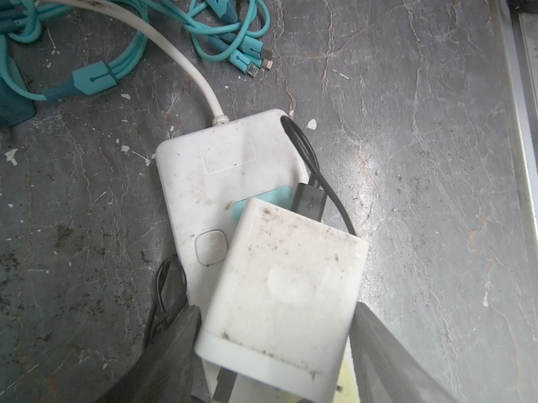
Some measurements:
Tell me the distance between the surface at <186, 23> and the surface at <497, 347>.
roughly 0.285 m

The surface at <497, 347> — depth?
Around 0.142 m.

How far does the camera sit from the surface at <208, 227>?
Its depth is about 0.120 m.

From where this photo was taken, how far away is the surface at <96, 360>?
Somewhere near 0.139 m.

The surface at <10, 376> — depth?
I'd say 0.138 m.

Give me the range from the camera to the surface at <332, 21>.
Looks like 0.172 m.

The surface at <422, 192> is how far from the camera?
I'd estimate 0.155 m.

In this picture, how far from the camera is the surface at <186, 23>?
That's 0.153 m.

